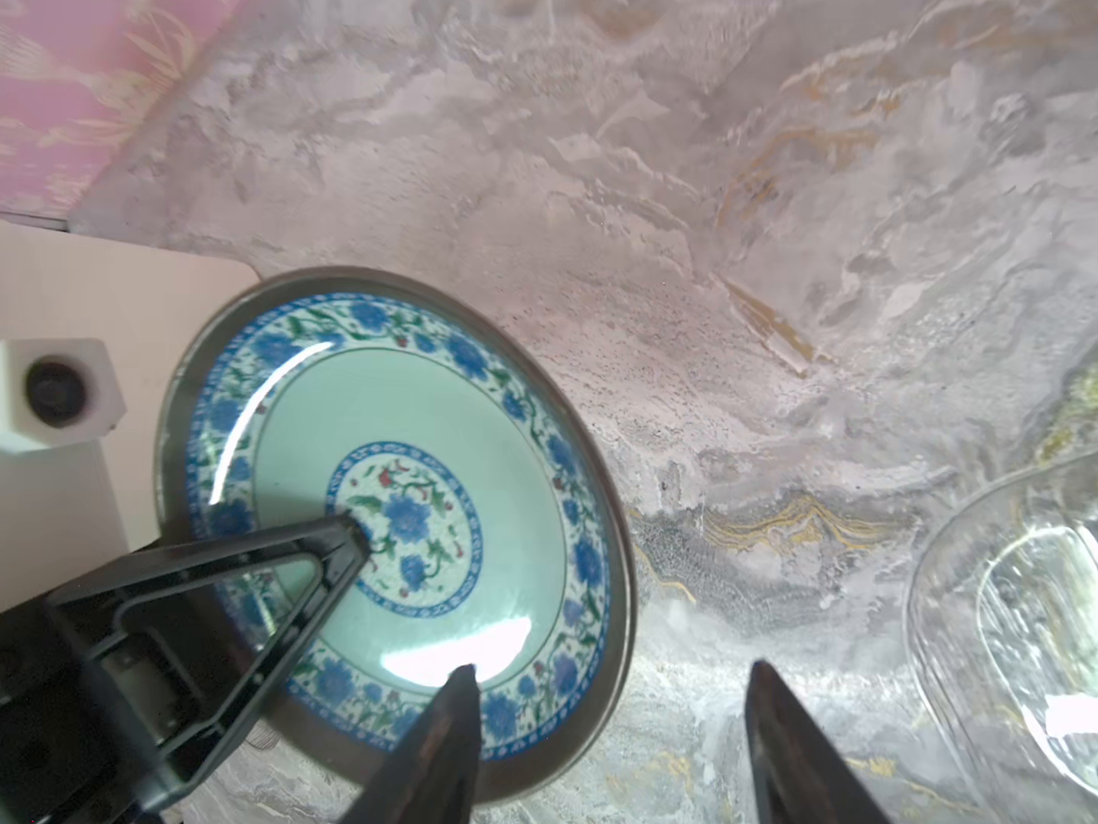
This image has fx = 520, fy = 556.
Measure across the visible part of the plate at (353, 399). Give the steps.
Real span ≈ 15.4 cm
Edge pixels: (261, 284), (546, 781)
Span in the image = sqrt((546 - 261)^2 + (781 - 284)^2) = 573 px
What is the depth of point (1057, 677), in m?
0.184
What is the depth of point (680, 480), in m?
0.249
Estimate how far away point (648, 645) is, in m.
0.268
